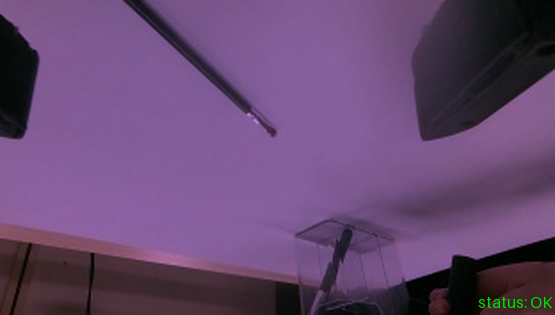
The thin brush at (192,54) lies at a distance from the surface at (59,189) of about 8 inches.
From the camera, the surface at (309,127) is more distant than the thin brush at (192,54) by 3 inches.
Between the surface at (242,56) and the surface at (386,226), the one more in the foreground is the surface at (242,56).
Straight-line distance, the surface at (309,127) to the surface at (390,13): 4 inches.
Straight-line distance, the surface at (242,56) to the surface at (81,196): 8 inches.
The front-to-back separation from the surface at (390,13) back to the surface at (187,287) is 55 inches.
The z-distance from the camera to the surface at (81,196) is 13 inches.
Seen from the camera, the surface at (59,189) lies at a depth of 13 inches.
